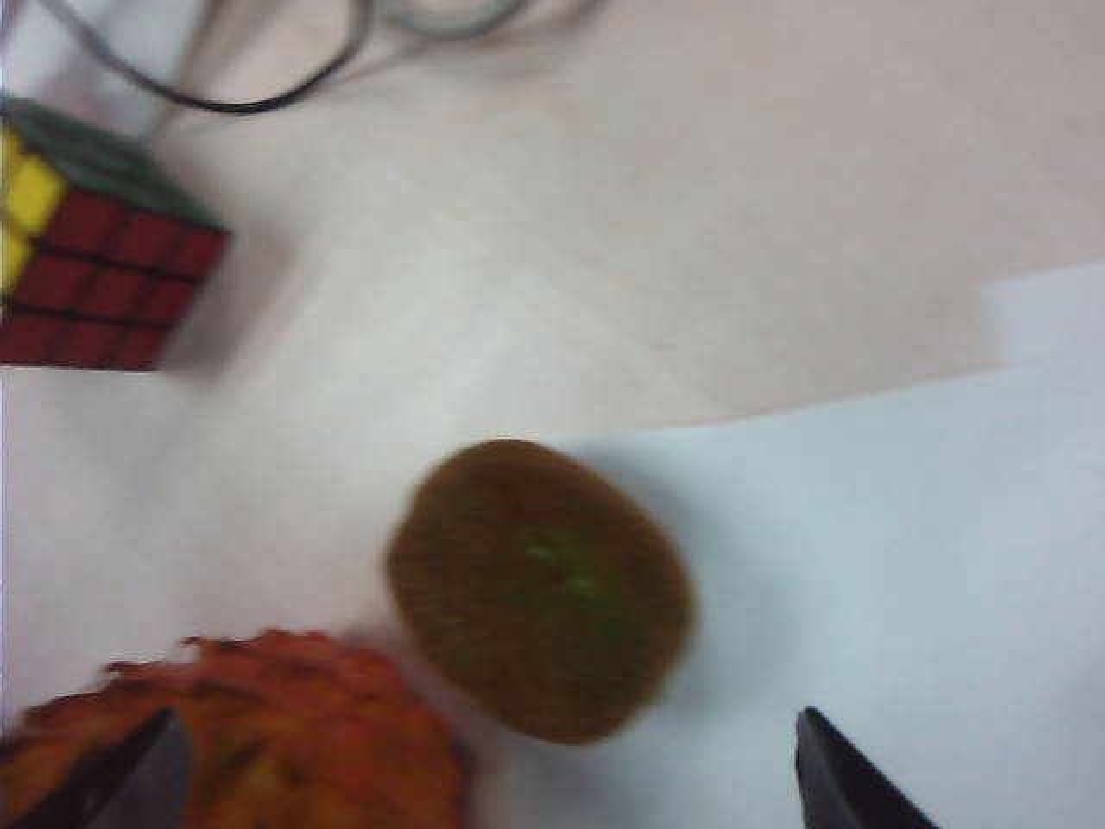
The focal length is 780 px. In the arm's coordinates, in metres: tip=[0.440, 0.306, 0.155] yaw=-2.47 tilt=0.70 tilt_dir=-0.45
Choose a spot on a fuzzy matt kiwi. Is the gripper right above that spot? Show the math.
Fuzzy matt kiwi: pixel (543, 588)
Going straight down, the gripper lands at: (636, 620)
Error right in the picture ~ -0.019 m
Error up in the picture ~ 0.006 m
Picture right, in the arm's axes = (cos(yaw), sin(yaw)) = (cos(-2.47), sin(-2.47)) = (-0.783, -0.622)
Picture up, in the arm's axes = (-sin(yaw), cos(yaw)) = (0.622, -0.783)
Move = error right * picture right + error up * picture up = -0.019 * (-0.783, -0.622) + 0.006 * (0.622, -0.783) = (0.019, 0.007) m
New position = tip + move = (0.440, 0.306) + (0.019, 0.007) = (0.459, 0.313) m
Length of the move = sqrt(0.019**2 + 0.007**2) = 0.02025 m
Lined up (within 0.02 m)? 0.02025 >= 0.02, so no
